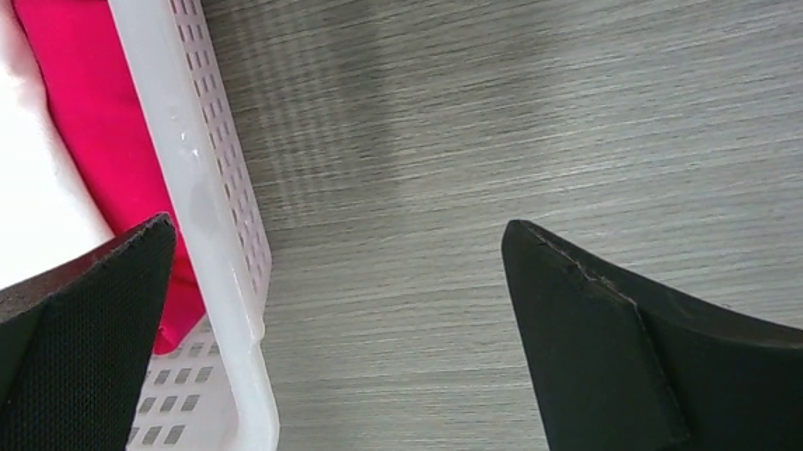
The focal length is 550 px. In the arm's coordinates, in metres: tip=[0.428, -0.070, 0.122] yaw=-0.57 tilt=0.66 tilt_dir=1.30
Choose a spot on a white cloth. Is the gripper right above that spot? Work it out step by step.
White cloth: pixel (0, 207)
Where the gripper would land: (398, 144)
Offset right in the image: about -0.156 m
Offset up in the image: about -0.020 m
Image right, in the arm's axes = (cos(yaw), sin(yaw)) = (cos(-0.57), sin(-0.57)) = (0.842, -0.540)
Image up, in the arm's axes = (-sin(yaw), cos(yaw)) = (0.540, 0.842)
Move = offset right * image right + offset up * image up = -0.156 * (0.842, -0.540) + (-0.020) * (0.540, 0.842) = (-0.142, 0.067) m
Target = tip + move = (0.428, -0.070) + (-0.142, 0.067) = (0.286, -0.003) m
Distance to move = sqrt((-0.142)^2 + 0.067^2) = 0.157 m
Lined up (within 0.02 m)? 0.157 >= 0.02, so no
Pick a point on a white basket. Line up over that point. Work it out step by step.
White basket: pixel (206, 427)
Where the gripper would land: (398, 144)
Offset right in the image: about -0.057 m
Offset up in the image: about -0.091 m
Image right, in the arm's axes = (cos(yaw), sin(yaw)) = (cos(-0.57), sin(-0.57)) = (0.842, -0.540)
Image up, in the arm's axes = (-sin(yaw), cos(yaw)) = (0.540, 0.842)
Move = offset right * image right + offset up * image up = -0.057 * (0.842, -0.540) + (-0.091) * (0.540, 0.842) = (-0.097, -0.046) m
Target = tip + move = (0.428, -0.070) + (-0.097, -0.046) = (0.331, -0.116) m
Distance to move = sqrt((-0.097)^2 + (-0.046)^2) = 0.107 m
Lined up already (within 0.02 m)? 0.107 >= 0.02, so no
